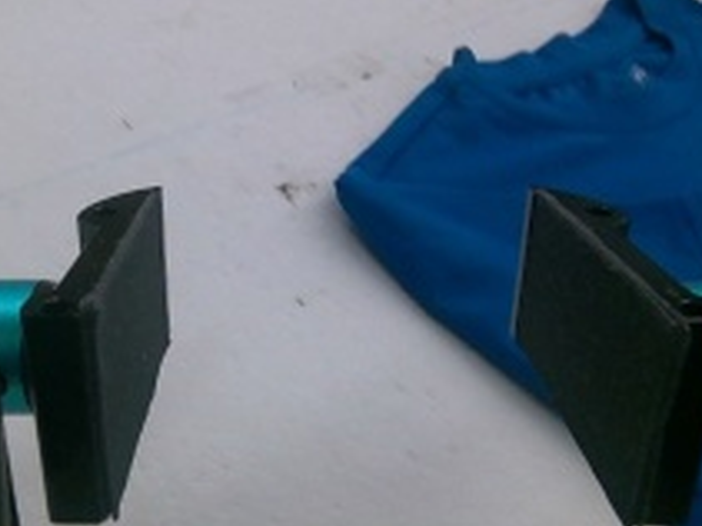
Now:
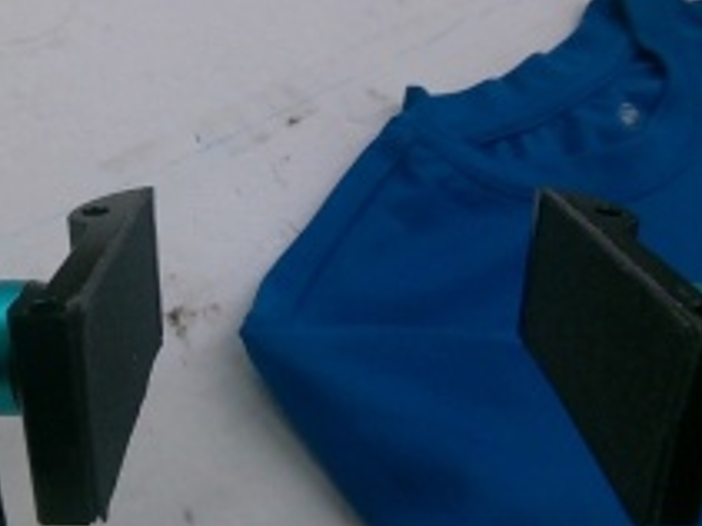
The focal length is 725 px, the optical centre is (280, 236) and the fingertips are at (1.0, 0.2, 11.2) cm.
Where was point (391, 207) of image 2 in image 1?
[445, 126]
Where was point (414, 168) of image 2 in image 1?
[462, 100]
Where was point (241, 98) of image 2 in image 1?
[326, 60]
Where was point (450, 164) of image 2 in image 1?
[491, 99]
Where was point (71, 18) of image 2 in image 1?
[196, 8]
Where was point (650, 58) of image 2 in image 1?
[660, 39]
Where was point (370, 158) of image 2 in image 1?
[428, 95]
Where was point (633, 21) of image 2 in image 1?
[645, 13]
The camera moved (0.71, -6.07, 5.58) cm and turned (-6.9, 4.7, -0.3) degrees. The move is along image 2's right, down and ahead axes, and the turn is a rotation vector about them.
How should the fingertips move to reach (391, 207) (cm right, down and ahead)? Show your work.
Same point in image 1: (445, 126)
Lens distortion: small
With the camera's turn undone = (445, 126) rotated by (6.9, -4.7, 0.3) degrees = (388, 38)
Shift in y = 38 - 207 = -169 px
Pixels from centre = 38 - 236 = -198 px
Depth = (focal length · move down - pixels from centre · move ahead) / shift = (725 · (-6.07) - (-198) · 5.58) / (-169) = (-4400.75 - (-1104.84)) / (-169) = -3295.91 / (-169) = 19.5 cm
Right of the camera = (x - centre x) · depth / focal length = (391 - 280) · 19.5 / 725 = 3.0 cm
Down from the camera = (y - centre y) · depth / focal length = (207 - 236) · 19.5 / 725 = -0.8 cm
From the fingertips = (right, down, depth) - fingertips = (3.0, -0.8, 19.5) - (1.0, 0.2, 11.2) = (2.0, -1.0, 8.3) cm
Between the fingers? no
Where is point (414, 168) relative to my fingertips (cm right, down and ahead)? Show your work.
Same point in image 1: (462, 100)
Lens distortion: small
With the camera's turn undone = (462, 100) rotated by (6.9, -4.7, 0.3) degrees = (405, 11)
Shift in y = 11 - 168 = -157 px
Pixels from centre = 11 - 236 = -225 px
Depth = (focal length · move down - pixels from centre · move ahead) / shift = (725 · (-6.07) - (-225) · 5.58) / (-157) = (-4400.75 - (-1255.5)) / (-157) = -3145.25 / (-157) = 20.0 cm
Right of the camera = (x - centre x) · depth / focal length = (414 - 280) · 20.0 / 725 = 3.7 cm
Down from the camera = (y - centre y) · depth / focal length = (168 - 236) · 20.0 / 725 = -1.9 cm
From the fingertips = (right, down, depth) - fingertips = (3.7, -1.9, 20.0) - (1.0, 0.2, 11.2) = (2.7, -2.1, 8.8) cm
Between the fingers? no
